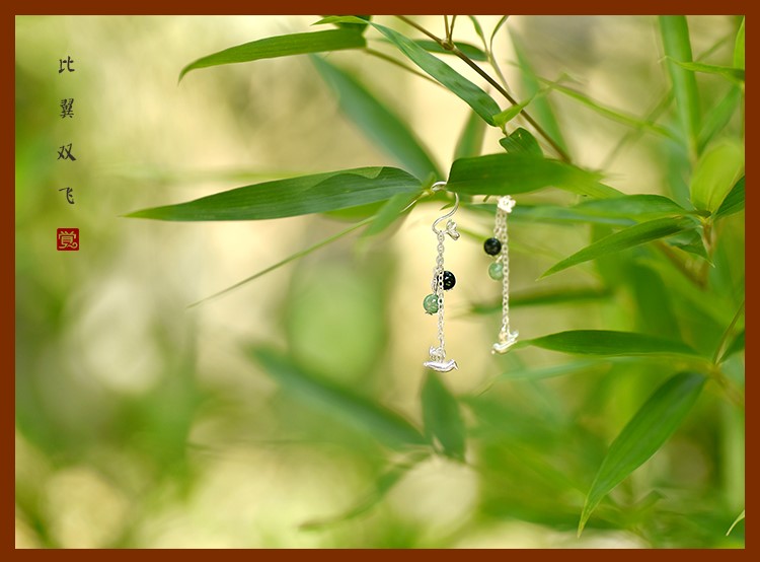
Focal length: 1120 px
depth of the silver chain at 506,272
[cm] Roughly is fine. 35 centimetres
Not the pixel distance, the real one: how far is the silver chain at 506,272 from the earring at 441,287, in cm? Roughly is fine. 2 centimetres
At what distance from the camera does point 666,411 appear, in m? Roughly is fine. 0.34 metres
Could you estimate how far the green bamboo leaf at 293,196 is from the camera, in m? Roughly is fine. 0.31 metres
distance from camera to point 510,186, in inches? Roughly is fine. 12 inches
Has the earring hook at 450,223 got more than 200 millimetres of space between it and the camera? yes
